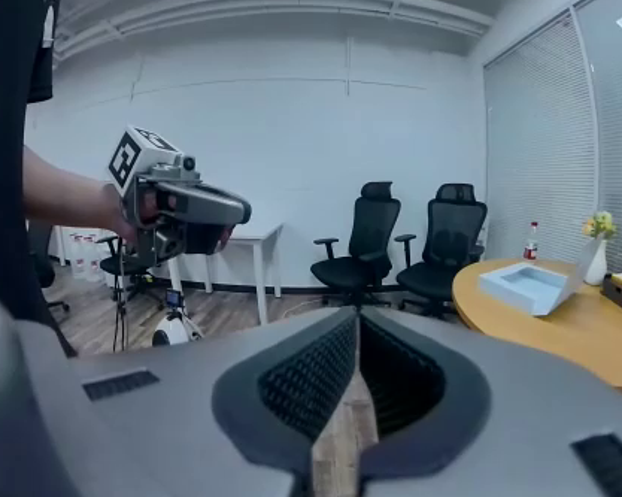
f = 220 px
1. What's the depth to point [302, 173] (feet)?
6.9
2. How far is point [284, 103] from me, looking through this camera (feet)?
6.3
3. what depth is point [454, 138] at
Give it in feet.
5.9
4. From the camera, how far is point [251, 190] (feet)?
7.2
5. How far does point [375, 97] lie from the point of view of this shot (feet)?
6.0
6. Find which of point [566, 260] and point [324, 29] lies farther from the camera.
point [324, 29]
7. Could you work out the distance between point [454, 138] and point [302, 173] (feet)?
5.4
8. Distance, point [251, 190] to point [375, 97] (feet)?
5.1
